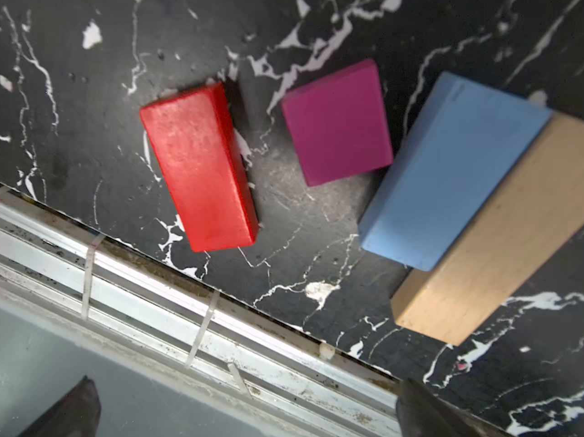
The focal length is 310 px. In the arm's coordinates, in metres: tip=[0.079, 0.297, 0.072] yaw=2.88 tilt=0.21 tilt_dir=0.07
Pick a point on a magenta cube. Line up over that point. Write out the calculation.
Magenta cube: at (333, 110)
Where the gripper would land: (277, 262)
Gap right in the picture ~ 0.016 m
Gap up in the picture ~ 0.072 m
Picture right, in the arm's axes = (cos(yaw), sin(yaw)) = (cos(2.88), sin(2.88)) = (-0.966, 0.259)
Picture up, in the arm's axes = (-sin(yaw), cos(yaw)) = (-0.259, -0.966)
Move = gap right * picture right + gap up * picture up = 0.016 * (-0.966, 0.259) + 0.072 * (-0.259, -0.966) = (-0.034, -0.065) m
New position = tip + move = (0.079, 0.297) + (-0.034, -0.065) = (0.045, 0.232) m
Length of the move = sqrt((-0.034)**2 + (-0.065)**2) = 0.073 m
Lined up to begin with (within 0.02 m)? 0.073 >= 0.02, so no
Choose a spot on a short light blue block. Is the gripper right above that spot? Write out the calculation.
Short light blue block: at (476, 127)
Where the gripper would land: (277, 262)
Gap right in the picture ~ 0.058 m
Gap up in the picture ~ 0.068 m
Picture right, in the arm's axes = (cos(yaw), sin(yaw)) = (cos(2.88), sin(2.88)) = (-0.966, 0.259)
Picture up, in the arm's axes = (-sin(yaw), cos(yaw)) = (-0.259, -0.966)
Move = gap right * picture right + gap up * picture up = 0.058 * (-0.966, 0.259) + 0.068 * (-0.259, -0.966) = (-0.074, -0.051) m
New position = tip + move = (0.079, 0.297) + (-0.074, -0.051) = (0.005, 0.246) m
Length of the move = sqrt((-0.074)**2 + (-0.051)**2) = 0.090 m
Lined up (within 0.02 m)? 0.090 >= 0.02, so no
